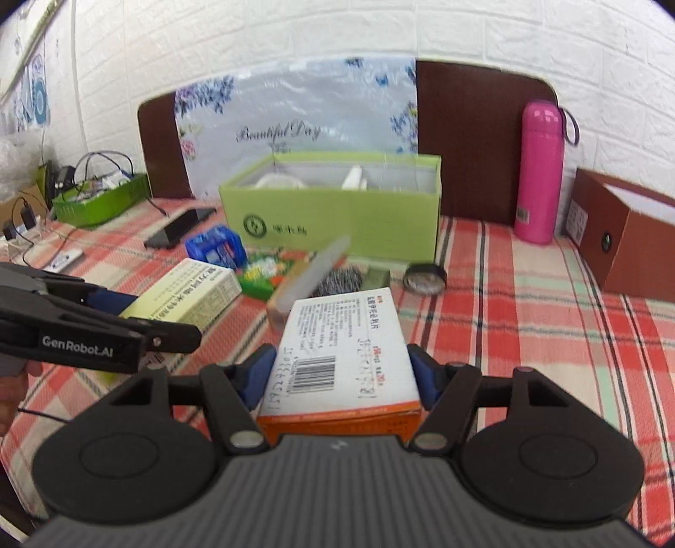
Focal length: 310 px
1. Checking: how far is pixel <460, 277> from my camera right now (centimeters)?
33.5
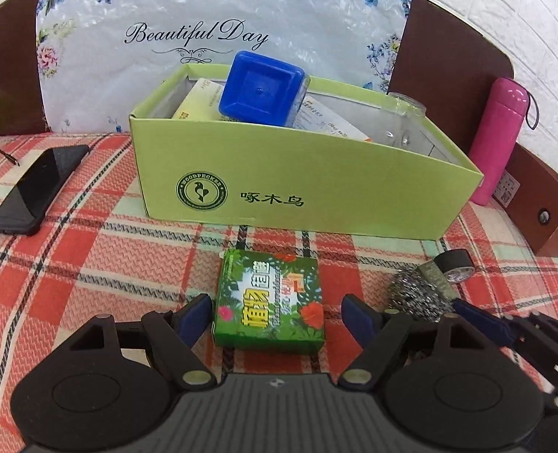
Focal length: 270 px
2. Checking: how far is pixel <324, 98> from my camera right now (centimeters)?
28.5
